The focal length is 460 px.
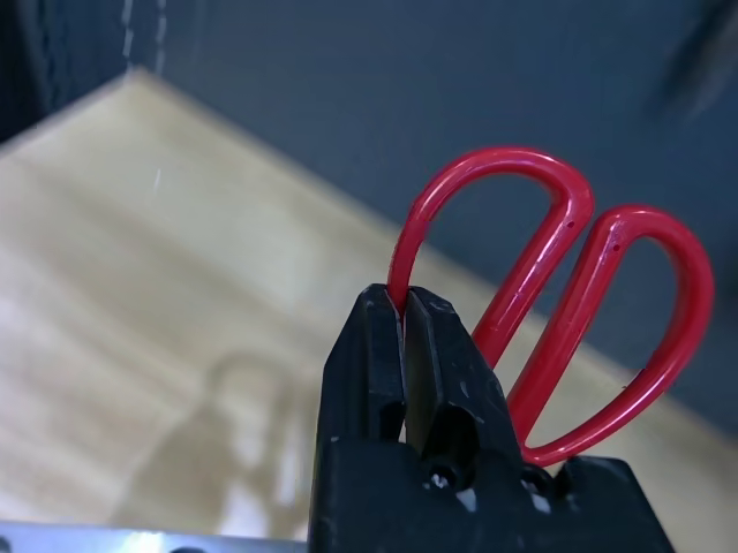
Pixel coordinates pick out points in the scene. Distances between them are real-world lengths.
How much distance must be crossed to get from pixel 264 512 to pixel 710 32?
28.2 cm

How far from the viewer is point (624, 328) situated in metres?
0.327

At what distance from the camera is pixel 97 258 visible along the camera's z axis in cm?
24.1

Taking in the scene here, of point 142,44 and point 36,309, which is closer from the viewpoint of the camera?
point 36,309

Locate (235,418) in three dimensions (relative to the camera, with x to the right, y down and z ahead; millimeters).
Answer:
(-64, 68, 220)

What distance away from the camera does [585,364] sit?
311mm

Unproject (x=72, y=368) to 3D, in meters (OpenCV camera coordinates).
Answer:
(-0.137, 0.041, 0.209)

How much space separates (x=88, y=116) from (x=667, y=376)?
0.337 metres

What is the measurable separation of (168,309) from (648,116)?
0.857 feet

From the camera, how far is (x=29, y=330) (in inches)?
8.34

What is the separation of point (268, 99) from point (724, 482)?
1.247 feet

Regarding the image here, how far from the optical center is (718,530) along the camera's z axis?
0.269m

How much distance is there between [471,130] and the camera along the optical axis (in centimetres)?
25.3

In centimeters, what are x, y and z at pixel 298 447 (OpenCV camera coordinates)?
(-3.4, 8.3, 22.3)

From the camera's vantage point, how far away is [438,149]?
0.269 meters

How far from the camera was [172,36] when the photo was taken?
10.61 inches

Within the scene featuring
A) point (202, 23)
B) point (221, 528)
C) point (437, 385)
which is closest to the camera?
point (437, 385)

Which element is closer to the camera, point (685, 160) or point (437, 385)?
point (437, 385)

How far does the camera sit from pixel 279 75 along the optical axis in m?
0.266

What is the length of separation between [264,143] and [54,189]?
12.6 cm

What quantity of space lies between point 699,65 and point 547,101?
63 mm

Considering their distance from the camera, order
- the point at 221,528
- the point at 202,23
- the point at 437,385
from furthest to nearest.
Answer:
the point at 202,23, the point at 221,528, the point at 437,385

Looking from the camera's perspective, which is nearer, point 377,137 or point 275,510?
point 275,510
